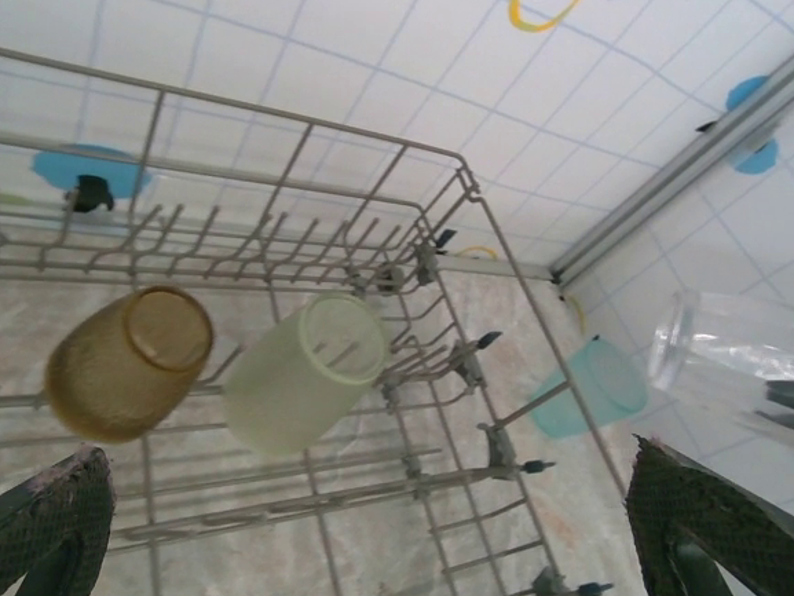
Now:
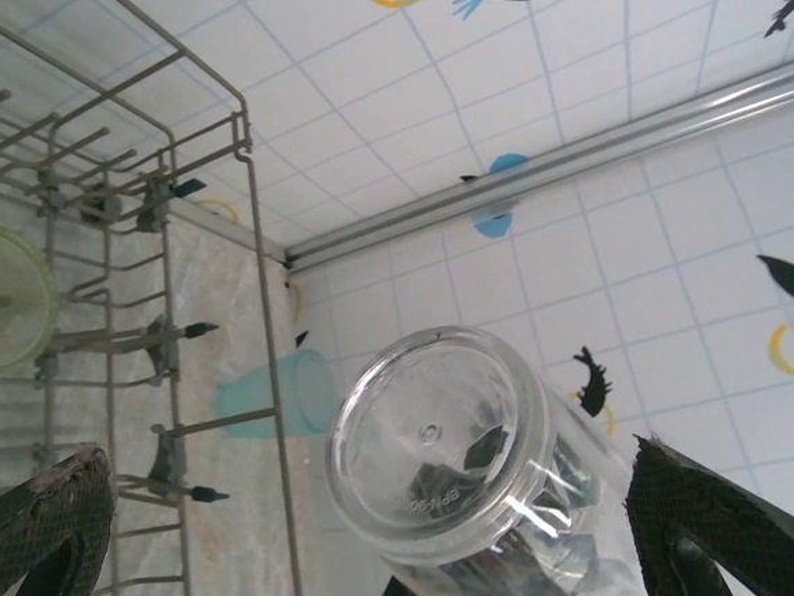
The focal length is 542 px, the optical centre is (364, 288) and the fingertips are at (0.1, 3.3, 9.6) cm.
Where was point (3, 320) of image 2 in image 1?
[358, 355]
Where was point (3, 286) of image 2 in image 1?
[352, 335]
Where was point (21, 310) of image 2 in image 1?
[366, 339]
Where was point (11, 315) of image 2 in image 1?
[361, 350]
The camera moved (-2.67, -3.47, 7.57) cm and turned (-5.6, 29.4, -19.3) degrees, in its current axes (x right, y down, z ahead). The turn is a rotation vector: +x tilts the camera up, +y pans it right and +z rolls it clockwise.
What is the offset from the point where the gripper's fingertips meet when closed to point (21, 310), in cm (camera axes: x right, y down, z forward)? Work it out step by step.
Same point in image 1: (366, 339)
Lens distortion: small
Without the rotation = (366, 339) rotated by (5.6, -29.4, 19.3) degrees = (57, 235)
Parallax in y = 235 − 310 = -75 px
Pixels from centre = 235 − 288 = -53 px
Depth = (focal length × move down − pixels from centre × move ahead) ÷ parallax = (542 × (-3.47) − (-53) × 7.57) ÷ (-75) = (-1880.74 − (-401.21)) ÷ (-75) = -1479.53 ÷ (-75) = 19.7 cm
Right of the camera = (x − centre x) × depth ÷ focal length = (21 − 364) × 19.7 ÷ 542 = -12.5 cm
Down from the camera = (y − centre y) × depth ÷ focal length = (310 − 288) × 19.7 ÷ 542 = 0.8 cm
From the fingertips = (right, down, depth) − fingertips = (-12.5, 0.8, 19.7) − (0.1, 3.3, 9.6) = (-12.6, -2.5, 10.1) cm
Would the fingertips close on that exact spot? no
